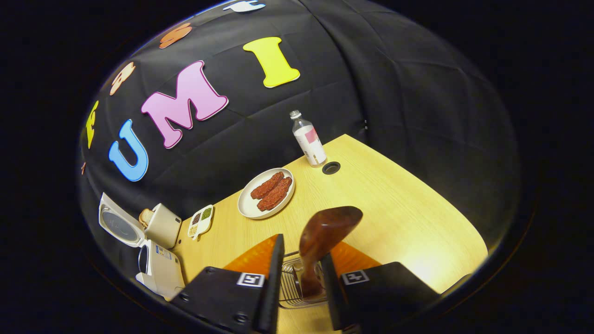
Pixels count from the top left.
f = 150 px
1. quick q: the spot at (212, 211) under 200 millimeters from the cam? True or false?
False
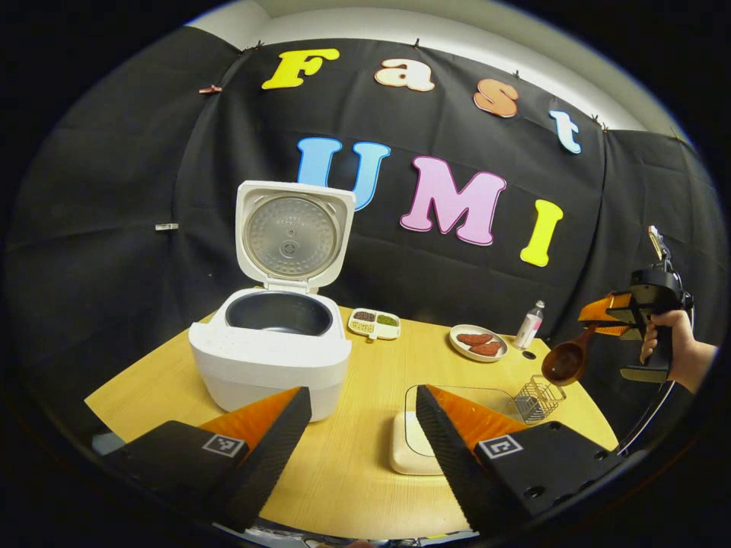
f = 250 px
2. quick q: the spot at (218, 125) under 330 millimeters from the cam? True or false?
False
